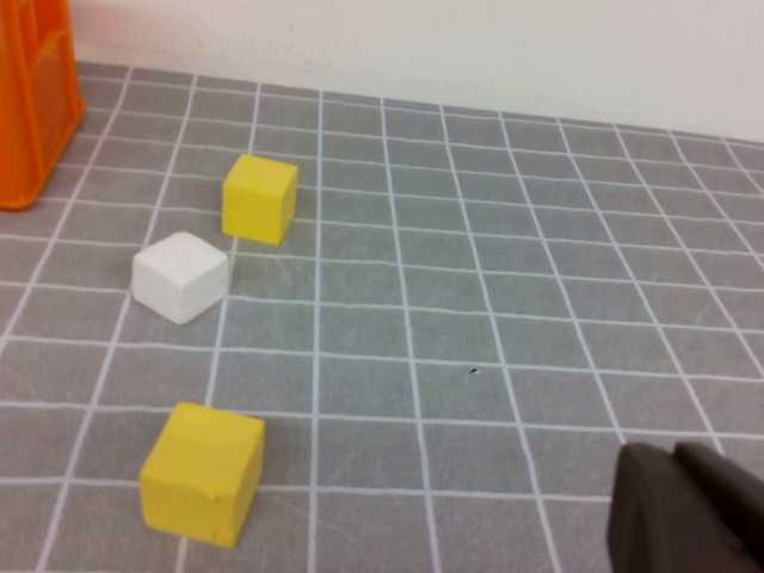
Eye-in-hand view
The white cube measures 4.8 centimeters across.
In camera coordinates, the white cube has a depth of 35.9 centimeters.
